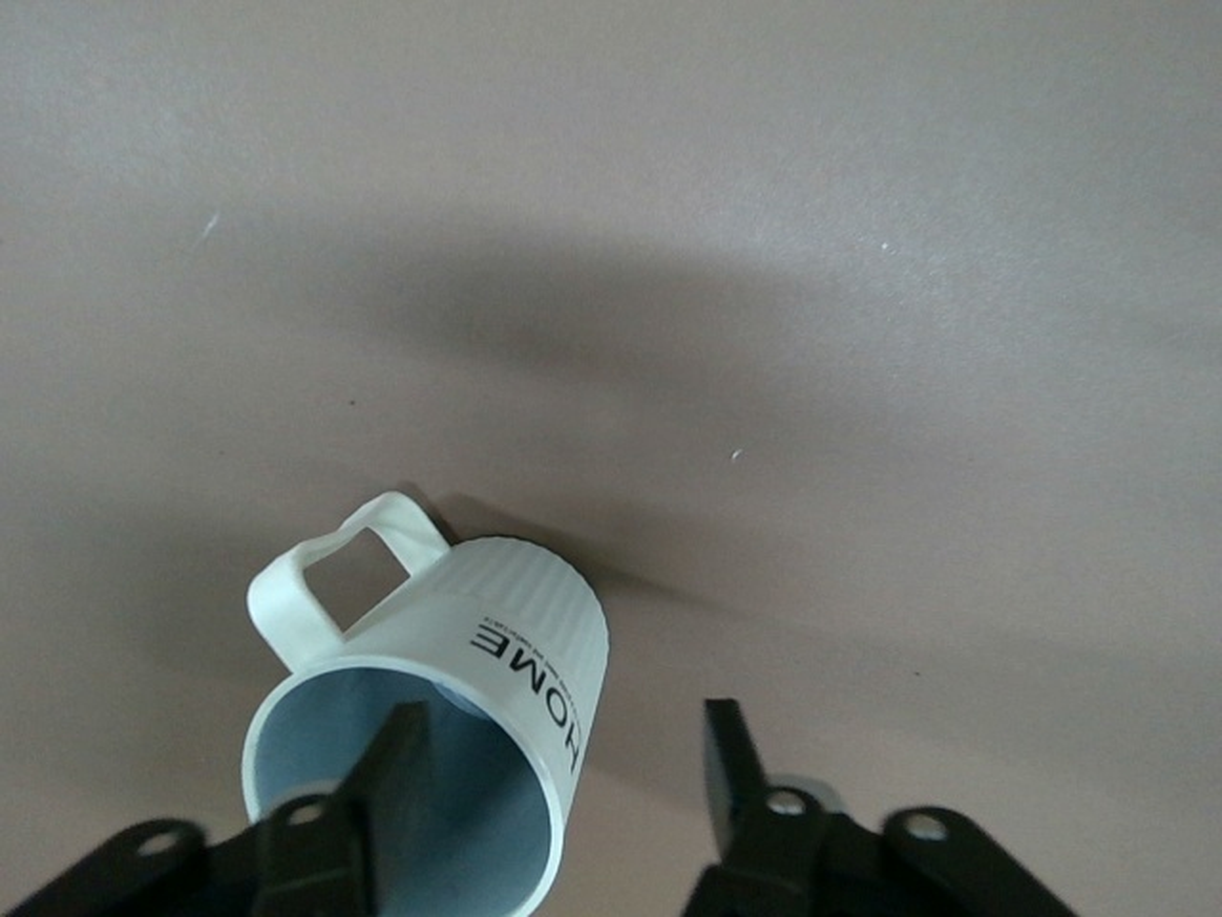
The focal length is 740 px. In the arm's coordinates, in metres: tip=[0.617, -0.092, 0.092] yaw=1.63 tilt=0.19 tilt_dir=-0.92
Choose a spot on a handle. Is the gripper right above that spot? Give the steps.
Handle: at (291, 619)
Going straight down, the gripper lands at: (625, 574)
Gap right in the picture ~ -0.074 m
Gap up in the picture ~ 0.015 m, after correcting for the viewing angle (in raw pixels, the point is below the landing spot)
Picture right, in the arm's axes = (cos(yaw), sin(yaw)) = (cos(1.63), sin(1.63)) = (-0.059, 0.998)
Picture up, in the arm's axes = (-sin(yaw), cos(yaw)) = (-0.998, -0.059)
Move = gap right * picture right + gap up * picture up = -0.074 * (-0.059, 0.998) + 0.015 * (-0.998, -0.059) = (-0.011, -0.075) m
Goal = tip + move = (0.617, -0.092) + (-0.011, -0.075) = (0.606, -0.167) m
Distance to move = sqrt((-0.011)**2 + (-0.075)**2) = 0.076 m
Lined up (within 0.02 m)? 0.076 >= 0.02, so no
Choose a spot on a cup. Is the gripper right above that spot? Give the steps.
Cup: at (489, 635)
Going straight down, the gripper lands at: (625, 574)
Gap right in the picture ~ -0.028 m
Gap up in the picture ~ 0.007 m, after correcting for the viewing angle (in raw pixels, the point is below the landing spot)
Picture right, in the arm's axes = (cos(yaw), sin(yaw)) = (cos(1.63), sin(1.63)) = (-0.059, 0.998)
Picture up, in the arm's axes = (-sin(yaw), cos(yaw)) = (-0.998, -0.059)
Move = gap right * picture right + gap up * picture up = -0.028 * (-0.059, 0.998) + 0.007 * (-0.998, -0.059) = (-0.005, -0.028) m
Goal = tip + move = (0.617, -0.092) + (-0.005, -0.028) = (0.612, -0.120) m
Distance to move = sqrt((-0.005)**2 + (-0.028)**2) = 0.028 m
Lined up (within 0.02 m)? 0.028 >= 0.02, so no
